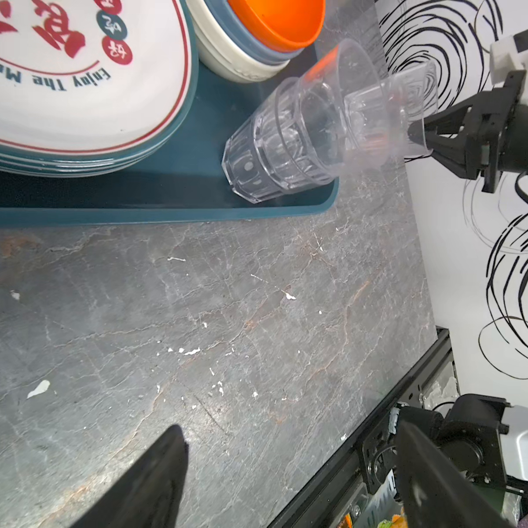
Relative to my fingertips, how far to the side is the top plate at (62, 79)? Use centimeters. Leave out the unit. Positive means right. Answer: -13.8
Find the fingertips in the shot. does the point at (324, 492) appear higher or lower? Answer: lower
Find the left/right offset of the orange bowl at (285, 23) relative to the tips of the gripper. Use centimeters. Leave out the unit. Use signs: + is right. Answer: -0.3
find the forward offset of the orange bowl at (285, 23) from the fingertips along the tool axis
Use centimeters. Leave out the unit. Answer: 25.9
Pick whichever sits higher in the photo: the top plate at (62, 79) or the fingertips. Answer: the top plate at (62, 79)
